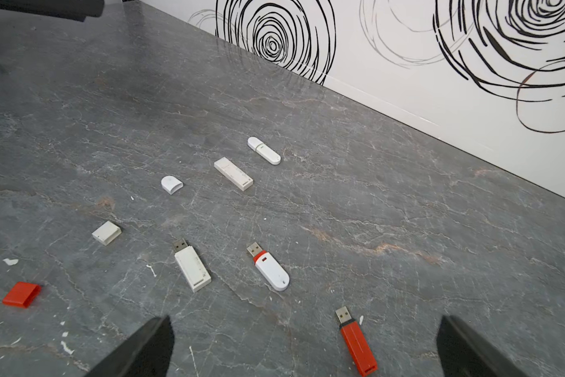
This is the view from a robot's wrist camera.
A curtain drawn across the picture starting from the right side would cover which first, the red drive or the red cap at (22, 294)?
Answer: The red drive.
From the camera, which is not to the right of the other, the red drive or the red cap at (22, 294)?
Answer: The red cap.
